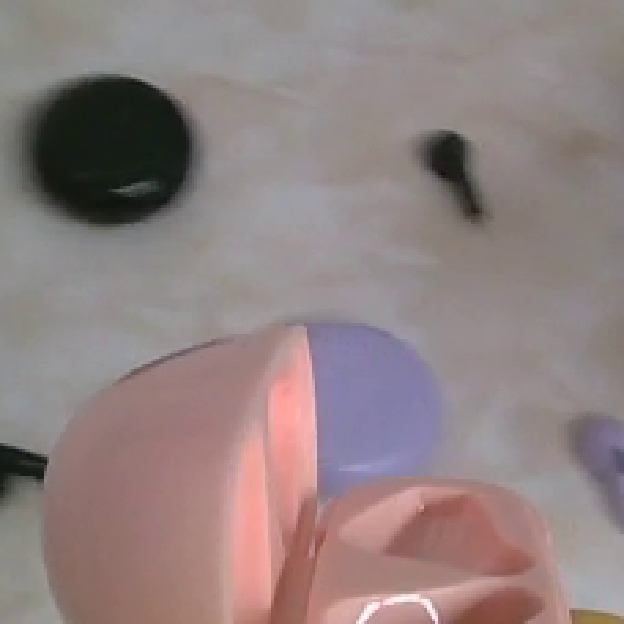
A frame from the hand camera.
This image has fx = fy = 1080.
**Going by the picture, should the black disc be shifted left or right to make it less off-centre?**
Right.

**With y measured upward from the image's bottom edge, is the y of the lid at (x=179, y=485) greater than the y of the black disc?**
No.

